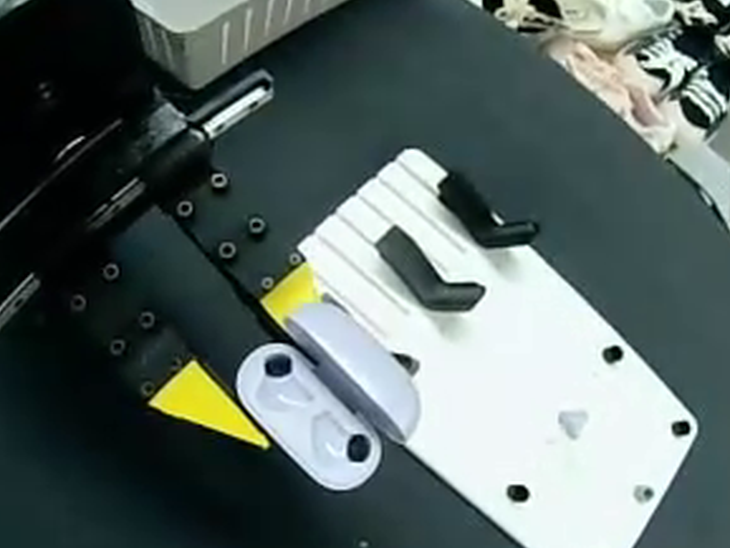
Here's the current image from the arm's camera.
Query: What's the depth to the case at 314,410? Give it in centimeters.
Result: 14.9 cm.
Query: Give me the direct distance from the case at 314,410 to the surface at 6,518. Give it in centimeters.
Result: 25.4 cm.
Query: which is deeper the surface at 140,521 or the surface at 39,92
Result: The surface at 140,521.
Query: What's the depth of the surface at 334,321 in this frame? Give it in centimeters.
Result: 14.6 cm.
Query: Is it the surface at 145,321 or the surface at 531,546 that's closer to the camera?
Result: The surface at 145,321.
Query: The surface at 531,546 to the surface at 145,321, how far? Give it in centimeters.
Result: 26.6 cm.
